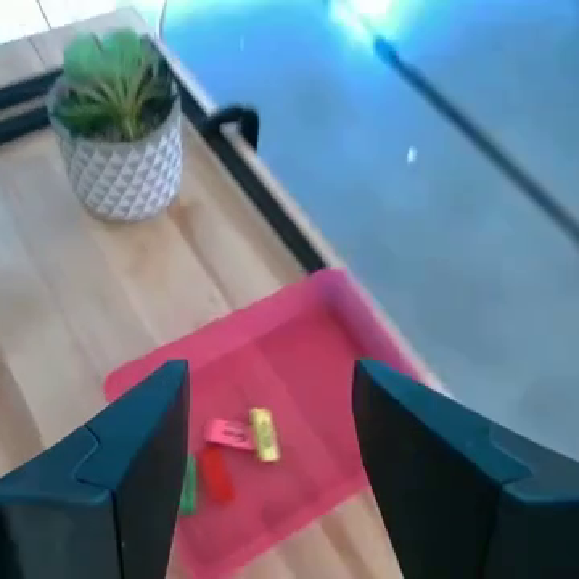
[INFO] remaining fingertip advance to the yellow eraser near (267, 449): 30.3 centimetres
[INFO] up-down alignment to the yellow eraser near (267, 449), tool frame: 25.0 centimetres down
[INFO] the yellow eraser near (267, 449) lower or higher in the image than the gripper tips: lower
